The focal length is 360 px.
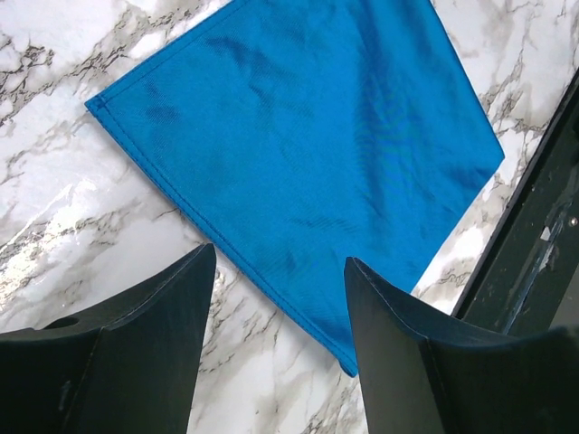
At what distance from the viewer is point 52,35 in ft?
0.597

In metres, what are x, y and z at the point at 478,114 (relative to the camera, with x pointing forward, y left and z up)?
(0.315, -0.167, 0.096)

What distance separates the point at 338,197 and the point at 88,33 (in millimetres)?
180

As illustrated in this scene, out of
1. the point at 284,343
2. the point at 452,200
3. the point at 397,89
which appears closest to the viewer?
the point at 284,343

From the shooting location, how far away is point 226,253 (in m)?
0.227

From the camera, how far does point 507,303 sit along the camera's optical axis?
1.185 ft

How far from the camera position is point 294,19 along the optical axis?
238mm

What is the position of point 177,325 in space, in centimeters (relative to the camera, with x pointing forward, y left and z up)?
(11.0, 3.6, -3.2)

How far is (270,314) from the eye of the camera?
24.6cm

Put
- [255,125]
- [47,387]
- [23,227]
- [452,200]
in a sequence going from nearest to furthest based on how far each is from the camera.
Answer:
[47,387]
[23,227]
[255,125]
[452,200]

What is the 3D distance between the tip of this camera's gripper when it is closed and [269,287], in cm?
9.3

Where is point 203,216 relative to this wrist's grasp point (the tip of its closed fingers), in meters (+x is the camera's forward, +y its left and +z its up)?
(0.069, 0.048, 0.022)

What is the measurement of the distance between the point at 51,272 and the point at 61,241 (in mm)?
17

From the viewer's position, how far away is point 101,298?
19.9cm

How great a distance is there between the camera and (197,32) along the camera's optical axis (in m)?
0.212

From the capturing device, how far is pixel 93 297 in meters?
0.197

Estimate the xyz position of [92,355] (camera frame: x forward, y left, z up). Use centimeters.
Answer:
(6.3, 3.6, -2.4)

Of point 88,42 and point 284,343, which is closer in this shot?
point 88,42

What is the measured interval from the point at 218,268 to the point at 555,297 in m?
0.387

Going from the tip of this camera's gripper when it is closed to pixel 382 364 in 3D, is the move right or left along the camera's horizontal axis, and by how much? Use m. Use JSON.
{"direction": "right", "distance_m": 0.029}

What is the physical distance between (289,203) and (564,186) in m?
0.348

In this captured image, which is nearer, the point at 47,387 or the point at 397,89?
the point at 47,387

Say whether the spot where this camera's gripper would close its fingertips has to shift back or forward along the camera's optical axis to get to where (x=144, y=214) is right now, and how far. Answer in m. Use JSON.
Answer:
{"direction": "forward", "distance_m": 0.057}

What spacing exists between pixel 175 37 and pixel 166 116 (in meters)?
0.048

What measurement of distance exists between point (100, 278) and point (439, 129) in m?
0.274

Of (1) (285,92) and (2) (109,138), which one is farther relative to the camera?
(1) (285,92)

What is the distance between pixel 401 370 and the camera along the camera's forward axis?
75 mm
